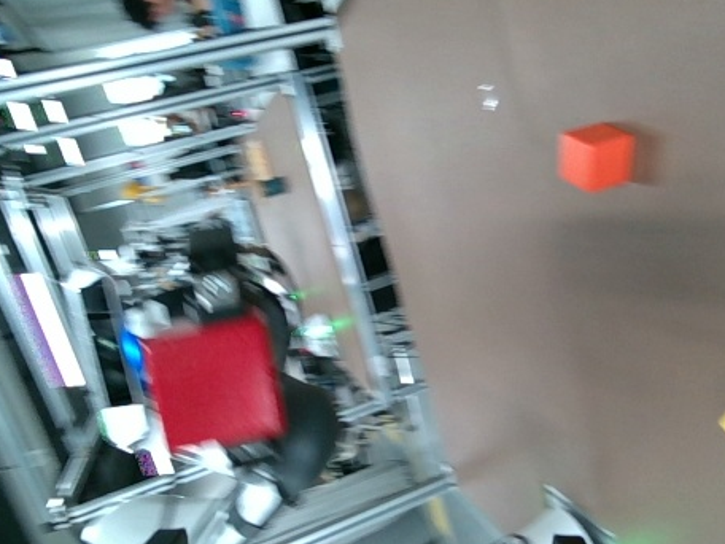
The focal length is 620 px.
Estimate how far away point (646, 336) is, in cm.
67.8
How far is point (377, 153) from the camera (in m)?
1.337
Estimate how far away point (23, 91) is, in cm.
122.0
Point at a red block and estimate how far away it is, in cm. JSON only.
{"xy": [244, 408], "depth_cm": 32.6}
